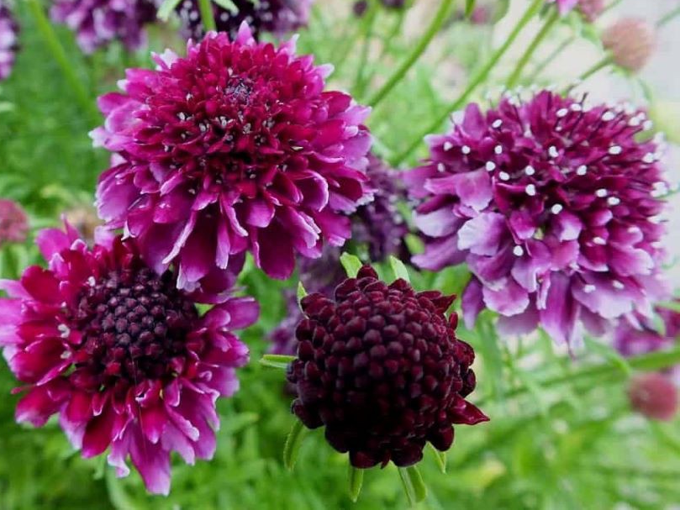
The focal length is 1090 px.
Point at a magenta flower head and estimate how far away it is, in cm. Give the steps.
Location: (230, 159)
Opposite edges: (102, 175), (367, 149)
Apparent size = sqrt((367 - 102)^2 + (175 - 149)^2) = 266 px
True size ≈ 5.0 cm
Depth = focal length * true size / apparent size = 1090 * 5.0 / 266 = 20.5 cm
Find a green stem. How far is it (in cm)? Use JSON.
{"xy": [475, 79], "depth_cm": 26.6}
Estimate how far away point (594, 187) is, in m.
0.22
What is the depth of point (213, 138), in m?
0.20
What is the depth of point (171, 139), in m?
0.20
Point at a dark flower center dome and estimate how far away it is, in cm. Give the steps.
Location: (132, 328)
Opposite edges: (76, 370), (181, 291)
Apparent size = sqrt((181 - 76)^2 + (370 - 291)^2) = 131 px
True size ≈ 2.6 cm
Depth = focal length * true size / apparent size = 1090 * 2.6 / 131 = 21.6 cm
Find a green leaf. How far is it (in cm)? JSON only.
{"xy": [293, 444], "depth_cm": 20.1}
